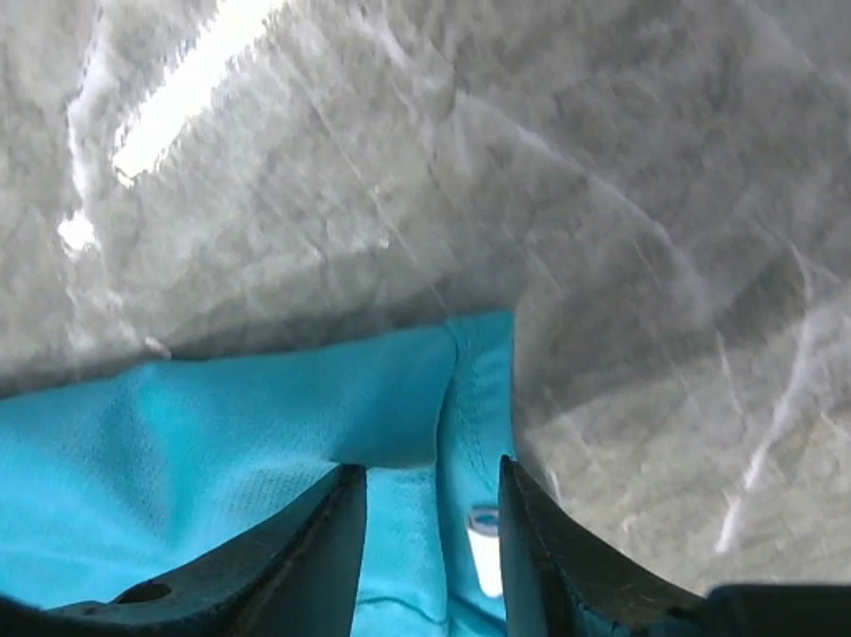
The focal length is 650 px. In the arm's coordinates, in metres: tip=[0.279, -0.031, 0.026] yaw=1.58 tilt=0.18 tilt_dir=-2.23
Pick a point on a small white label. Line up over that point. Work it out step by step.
Small white label: at (481, 523)
Spot straight below the gripper: (430, 470)
Gap right in the picture ≈ 0.012 m
Gap up in the picture ≈ -0.025 m
Picture right, in the arm's axes = (cos(yaw), sin(yaw)) = (cos(1.58), sin(1.58)) = (-0.009, 1.000)
Picture up, in the arm's axes = (-sin(yaw), cos(yaw)) = (-1.000, -0.009)
Move = gap right · picture right + gap up · picture up = 0.012 · (-0.009, 1.000) + (-0.025) · (-1.000, -0.009) = (0.025, 0.012) m
New position = tip + move = (0.279, -0.031) + (0.025, 0.012) = (0.304, -0.019) m
Distance to move = √(0.025² + 0.012²) = 0.028 m
Already lined up (within 0.02 m)? 0.028 ≥ 0.02, so no
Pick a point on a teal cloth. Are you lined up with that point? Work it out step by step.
Teal cloth: at (62, 496)
Spot straight below the gripper: (430, 470)
Gap right in the picture ≈ -0.089 m
Gap up in the picture ≈ -0.009 m
Picture right, in the arm's axes = (cos(yaw), sin(yaw)) = (cos(1.58), sin(1.58)) = (-0.009, 1.000)
Picture up, in the arm's axes = (-sin(yaw), cos(yaw)) = (-1.000, -0.009)
Move = gap right · picture right + gap up · picture up = -0.089 · (-0.009, 1.000) + (-0.009) · (-1.000, -0.009) = (0.010, -0.089) m
New position = tip + move = (0.279, -0.031) + (0.010, -0.089) = (0.289, -0.120) m
Distance to move = √(0.010² + (-0.089)²) = 0.090 m
Lined up (within 0.02 m)? 0.090 ≥ 0.02, so no
